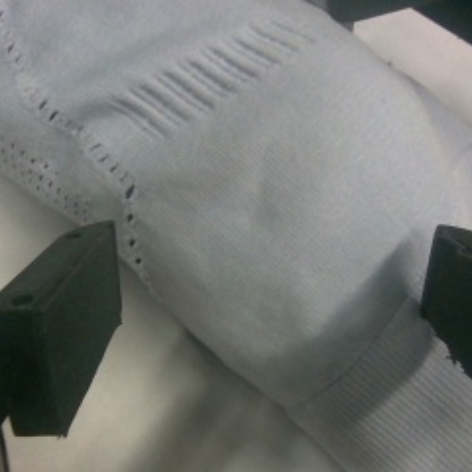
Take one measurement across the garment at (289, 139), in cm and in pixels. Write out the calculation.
Actual span ≈ 9.9 cm
Edge pixels: (158, 294), (366, 51)
Span in pixels = √((366 − 158)² + (294 − 51)²) = 320 px
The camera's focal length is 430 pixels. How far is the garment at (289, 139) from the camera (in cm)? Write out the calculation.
Distance from the camera = focal length × actual span ÷ span in pixels = 430 × 9.9 ÷ 320 = 13.3 cm
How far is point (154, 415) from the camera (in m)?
0.128
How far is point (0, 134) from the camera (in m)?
0.133
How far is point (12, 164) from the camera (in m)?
0.136
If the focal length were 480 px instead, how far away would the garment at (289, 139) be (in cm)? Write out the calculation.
Distance from the camera = focal length × actual span ÷ span in pixels = 480 × 9.9 ÷ 320 = 14.8 cm
